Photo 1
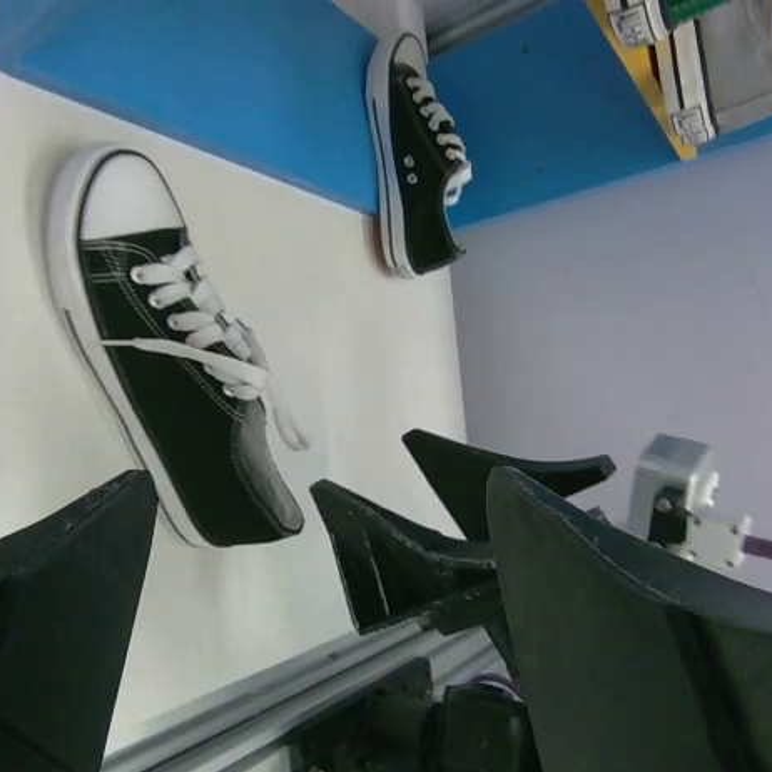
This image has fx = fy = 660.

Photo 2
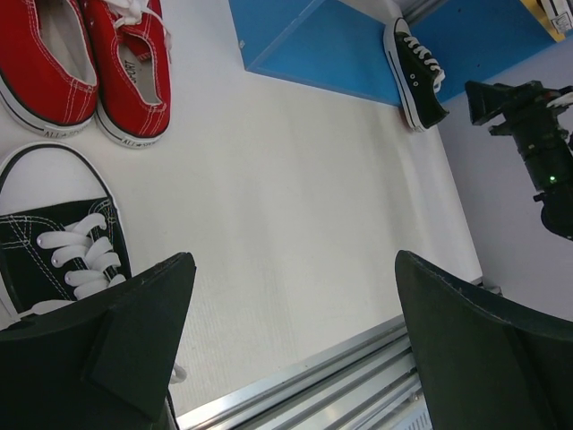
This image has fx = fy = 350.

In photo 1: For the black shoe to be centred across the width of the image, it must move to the right.
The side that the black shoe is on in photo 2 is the right.
